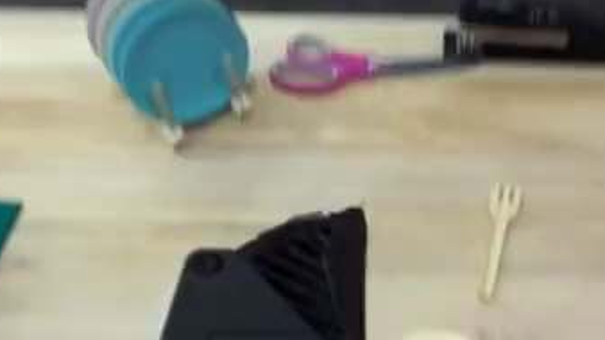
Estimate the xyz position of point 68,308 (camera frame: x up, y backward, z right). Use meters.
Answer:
(-0.107, -0.523, -0.179)

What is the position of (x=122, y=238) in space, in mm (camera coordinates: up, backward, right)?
(-57, -557, -147)

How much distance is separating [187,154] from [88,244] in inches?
4.53

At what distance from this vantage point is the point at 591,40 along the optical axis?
62.2cm

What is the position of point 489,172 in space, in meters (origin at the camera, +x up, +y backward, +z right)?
(-0.002, -0.567, 0.167)

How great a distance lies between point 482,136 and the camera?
592 millimetres

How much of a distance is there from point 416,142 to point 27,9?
6.346ft

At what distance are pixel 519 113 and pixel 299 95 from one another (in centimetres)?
21.3

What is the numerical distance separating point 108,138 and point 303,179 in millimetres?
189

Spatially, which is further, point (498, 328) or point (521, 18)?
point (521, 18)

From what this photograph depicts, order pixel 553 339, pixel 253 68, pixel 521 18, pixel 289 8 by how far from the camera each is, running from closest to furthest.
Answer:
pixel 553 339, pixel 521 18, pixel 253 68, pixel 289 8

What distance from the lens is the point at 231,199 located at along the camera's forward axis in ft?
1.878

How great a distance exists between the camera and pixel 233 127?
2.045ft

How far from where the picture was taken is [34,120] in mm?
648

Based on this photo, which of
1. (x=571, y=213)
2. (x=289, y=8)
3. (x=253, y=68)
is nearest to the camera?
(x=571, y=213)

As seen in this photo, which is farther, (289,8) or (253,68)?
(289,8)

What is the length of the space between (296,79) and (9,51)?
305mm

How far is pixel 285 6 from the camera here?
2.126 meters

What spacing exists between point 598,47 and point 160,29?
0.415 m

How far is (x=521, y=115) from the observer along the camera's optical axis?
605 mm

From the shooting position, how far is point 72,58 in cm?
69.8

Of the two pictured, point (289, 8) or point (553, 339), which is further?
point (289, 8)

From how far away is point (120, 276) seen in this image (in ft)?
1.759
